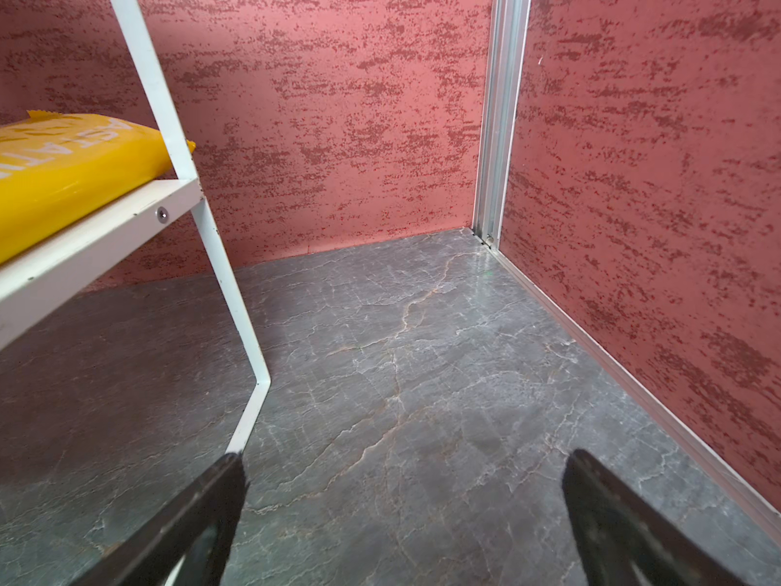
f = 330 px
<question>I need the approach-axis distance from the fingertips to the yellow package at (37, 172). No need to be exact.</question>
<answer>0.07 metres.</answer>
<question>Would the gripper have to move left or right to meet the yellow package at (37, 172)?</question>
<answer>Left.</answer>
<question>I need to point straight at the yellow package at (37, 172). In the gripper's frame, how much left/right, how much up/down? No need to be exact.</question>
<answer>Left by 0.15 metres and up by 0.07 metres.</answer>
